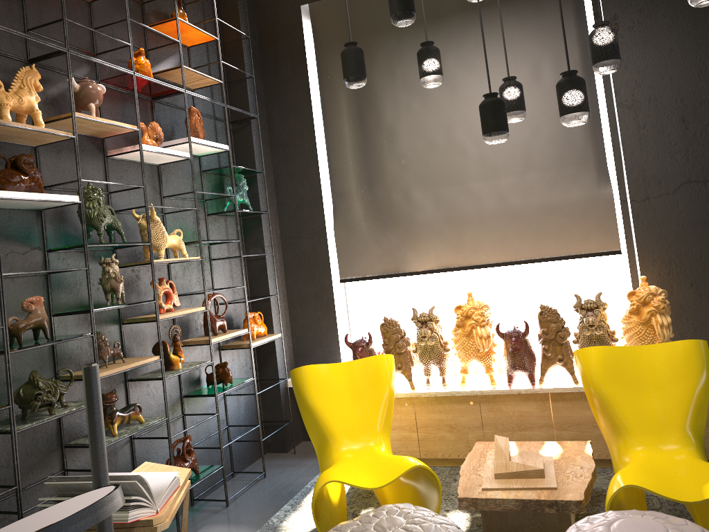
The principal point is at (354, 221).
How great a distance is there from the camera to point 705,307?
13.1ft

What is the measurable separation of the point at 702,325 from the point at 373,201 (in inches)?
98.2

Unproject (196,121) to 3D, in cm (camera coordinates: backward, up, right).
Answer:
(-426, 70, -110)

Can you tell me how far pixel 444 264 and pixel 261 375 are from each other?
1747mm

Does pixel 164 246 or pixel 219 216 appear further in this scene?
pixel 219 216

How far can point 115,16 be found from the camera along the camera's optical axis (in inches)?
155

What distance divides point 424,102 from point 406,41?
521 millimetres

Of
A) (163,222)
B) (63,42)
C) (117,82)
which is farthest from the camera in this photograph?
(163,222)

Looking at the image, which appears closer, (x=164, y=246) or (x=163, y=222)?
(x=164, y=246)

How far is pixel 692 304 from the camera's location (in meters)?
4.02

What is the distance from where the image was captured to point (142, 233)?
12.2 feet

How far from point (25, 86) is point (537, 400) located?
11.4 feet

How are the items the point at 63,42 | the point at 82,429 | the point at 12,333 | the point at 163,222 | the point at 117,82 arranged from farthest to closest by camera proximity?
the point at 163,222 > the point at 117,82 > the point at 63,42 > the point at 82,429 > the point at 12,333

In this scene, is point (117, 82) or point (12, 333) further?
point (117, 82)

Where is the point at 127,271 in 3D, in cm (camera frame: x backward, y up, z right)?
(-375, -31, -139)

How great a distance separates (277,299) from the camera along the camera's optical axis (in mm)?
5110

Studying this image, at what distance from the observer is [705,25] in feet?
13.2

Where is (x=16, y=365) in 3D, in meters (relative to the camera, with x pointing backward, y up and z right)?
(-2.95, -0.69, -1.63)

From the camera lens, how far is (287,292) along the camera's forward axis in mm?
5278

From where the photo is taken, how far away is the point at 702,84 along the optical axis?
401 centimetres

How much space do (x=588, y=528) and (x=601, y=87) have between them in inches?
132

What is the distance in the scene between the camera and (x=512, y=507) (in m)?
2.84

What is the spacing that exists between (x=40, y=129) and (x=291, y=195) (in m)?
2.54
